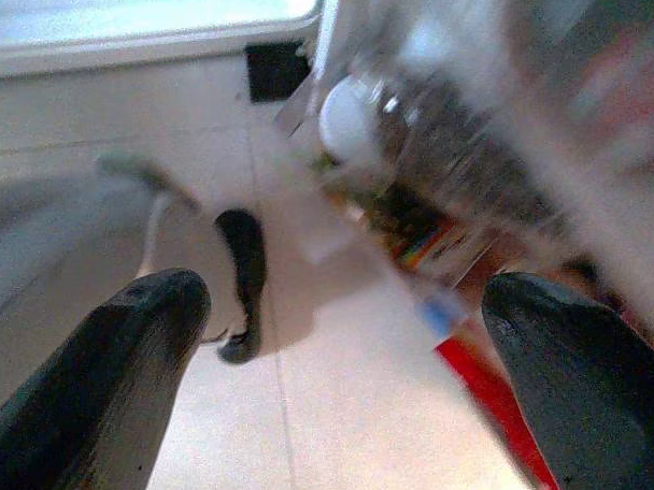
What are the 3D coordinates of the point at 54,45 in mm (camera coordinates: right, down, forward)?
(-311, -228, 486)

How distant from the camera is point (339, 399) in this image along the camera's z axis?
1.964 ft

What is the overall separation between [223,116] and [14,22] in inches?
9.56

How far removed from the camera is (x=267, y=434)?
1.934 feet

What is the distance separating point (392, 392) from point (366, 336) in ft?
0.277

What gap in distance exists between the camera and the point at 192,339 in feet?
0.322

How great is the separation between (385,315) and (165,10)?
0.467m

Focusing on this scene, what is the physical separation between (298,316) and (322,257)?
8.7cm

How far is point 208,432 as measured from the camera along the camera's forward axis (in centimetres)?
58.6

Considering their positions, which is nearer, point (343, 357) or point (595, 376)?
point (595, 376)

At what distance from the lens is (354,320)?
609mm

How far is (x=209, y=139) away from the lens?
1.909ft

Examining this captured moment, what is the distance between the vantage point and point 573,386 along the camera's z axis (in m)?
0.072

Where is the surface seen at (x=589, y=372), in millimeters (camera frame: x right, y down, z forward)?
(41, 20, 68)

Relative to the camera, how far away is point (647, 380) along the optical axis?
2.43 inches

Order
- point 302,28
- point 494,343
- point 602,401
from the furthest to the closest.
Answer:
1. point 302,28
2. point 494,343
3. point 602,401

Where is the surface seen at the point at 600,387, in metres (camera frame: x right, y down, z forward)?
(0.041, 0.021, 0.065)

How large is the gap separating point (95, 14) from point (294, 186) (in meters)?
0.301

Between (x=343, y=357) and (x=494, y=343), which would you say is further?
(x=343, y=357)

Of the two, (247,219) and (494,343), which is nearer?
(494,343)

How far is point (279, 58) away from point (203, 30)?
0.100 metres

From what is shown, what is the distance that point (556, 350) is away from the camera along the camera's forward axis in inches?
2.97

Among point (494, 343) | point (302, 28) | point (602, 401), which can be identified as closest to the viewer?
point (602, 401)
